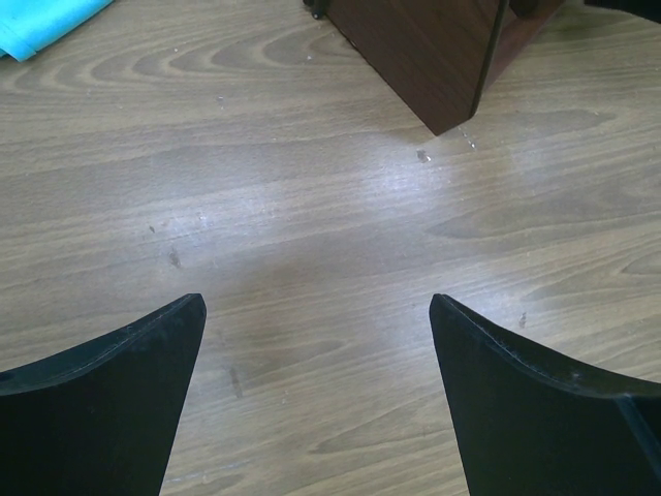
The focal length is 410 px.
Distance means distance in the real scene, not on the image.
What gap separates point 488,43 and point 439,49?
35 mm

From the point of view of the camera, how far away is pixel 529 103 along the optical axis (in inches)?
12.63

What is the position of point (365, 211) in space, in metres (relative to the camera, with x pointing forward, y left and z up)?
(0.296, -0.023, 0.030)

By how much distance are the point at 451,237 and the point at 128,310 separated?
0.24m

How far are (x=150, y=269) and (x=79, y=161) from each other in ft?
0.27

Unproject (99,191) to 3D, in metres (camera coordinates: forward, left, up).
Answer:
(0.264, 0.154, 0.040)

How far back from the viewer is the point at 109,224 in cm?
26.5

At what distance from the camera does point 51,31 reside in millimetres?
247

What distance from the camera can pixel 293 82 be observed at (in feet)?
0.94

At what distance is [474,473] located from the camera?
0.11 metres

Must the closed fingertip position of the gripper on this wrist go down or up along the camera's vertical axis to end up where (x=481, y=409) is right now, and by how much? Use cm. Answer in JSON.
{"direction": "down", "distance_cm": 2.1}

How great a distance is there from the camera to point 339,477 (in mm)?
295

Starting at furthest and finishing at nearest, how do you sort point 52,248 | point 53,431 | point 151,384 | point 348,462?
1. point 348,462
2. point 52,248
3. point 151,384
4. point 53,431

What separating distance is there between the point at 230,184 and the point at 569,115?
0.28 m

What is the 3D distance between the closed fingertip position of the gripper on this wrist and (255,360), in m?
0.15

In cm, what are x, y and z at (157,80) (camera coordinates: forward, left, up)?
(26.9, 11.8, 11.6)

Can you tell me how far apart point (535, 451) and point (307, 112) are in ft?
0.85

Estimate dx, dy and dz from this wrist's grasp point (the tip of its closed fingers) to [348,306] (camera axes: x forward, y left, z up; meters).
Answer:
(0.146, -0.017, -0.020)

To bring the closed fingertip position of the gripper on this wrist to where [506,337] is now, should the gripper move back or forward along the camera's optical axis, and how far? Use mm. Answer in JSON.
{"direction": "back", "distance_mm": 49}

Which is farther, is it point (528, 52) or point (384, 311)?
point (528, 52)

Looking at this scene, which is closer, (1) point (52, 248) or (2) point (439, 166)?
(1) point (52, 248)

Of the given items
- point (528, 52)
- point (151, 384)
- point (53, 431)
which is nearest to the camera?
point (53, 431)

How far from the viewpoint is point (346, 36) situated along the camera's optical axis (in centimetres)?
29.1

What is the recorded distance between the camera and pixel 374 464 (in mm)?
299

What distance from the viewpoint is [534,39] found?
1.054 feet

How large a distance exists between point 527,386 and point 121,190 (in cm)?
26.8

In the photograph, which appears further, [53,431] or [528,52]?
[528,52]
